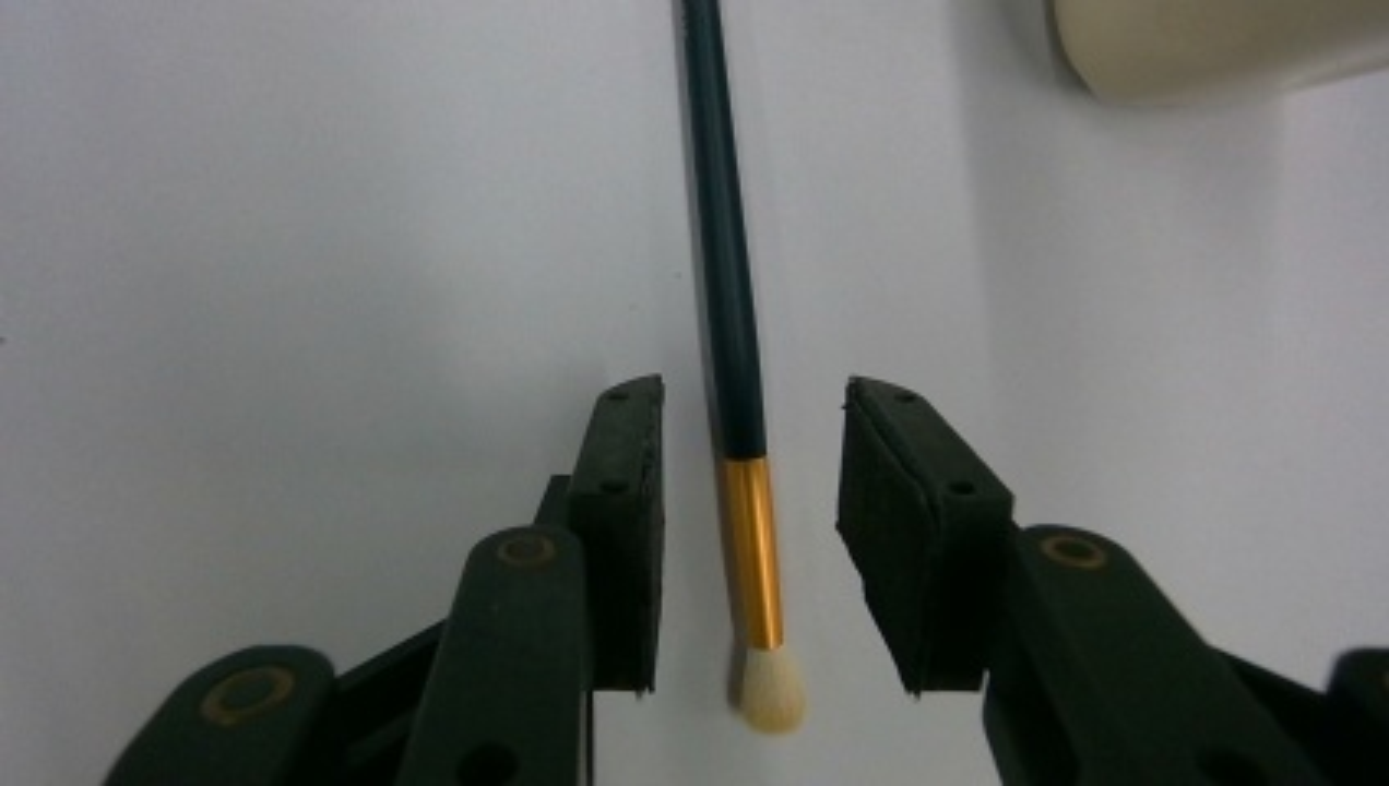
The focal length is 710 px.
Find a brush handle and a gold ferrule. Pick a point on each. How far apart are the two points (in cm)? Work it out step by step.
Brush handle: pixel (705, 73), depth ≈ 11.9 cm
Gold ferrule: pixel (745, 473), depth ≈ 12.5 cm
Gap in the image plane ≈ 6.8 cm
Depth gap = 12.5 - 11.9 = 0.6 cm
Total distance = √(gap in the image plane² + depth gap²) = √(6.8² + 0.6²) = 6.8 cm
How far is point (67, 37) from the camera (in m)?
0.09
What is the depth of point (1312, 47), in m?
0.11
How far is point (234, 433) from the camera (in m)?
0.10
